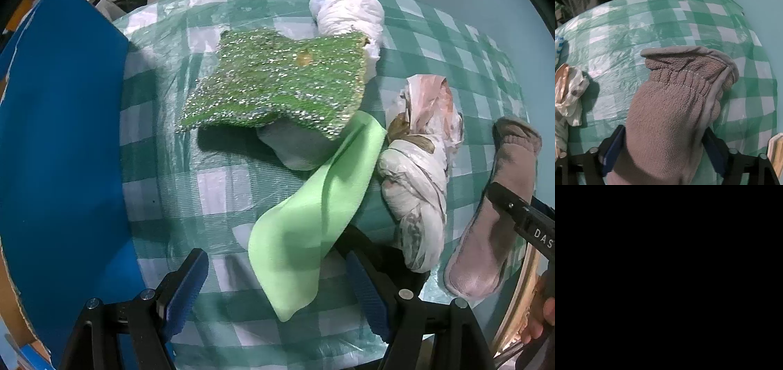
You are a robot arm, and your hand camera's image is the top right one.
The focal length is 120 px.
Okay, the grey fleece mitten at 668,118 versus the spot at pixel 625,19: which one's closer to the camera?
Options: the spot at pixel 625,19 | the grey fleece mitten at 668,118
the grey fleece mitten at 668,118
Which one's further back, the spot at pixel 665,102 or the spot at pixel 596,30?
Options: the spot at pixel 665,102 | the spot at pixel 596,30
the spot at pixel 596,30
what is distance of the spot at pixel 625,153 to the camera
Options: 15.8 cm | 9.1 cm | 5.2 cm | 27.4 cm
9.1 cm
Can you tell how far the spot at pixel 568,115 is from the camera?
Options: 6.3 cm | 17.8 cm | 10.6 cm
10.6 cm
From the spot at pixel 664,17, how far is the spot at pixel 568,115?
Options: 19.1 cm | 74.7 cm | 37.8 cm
19.1 cm
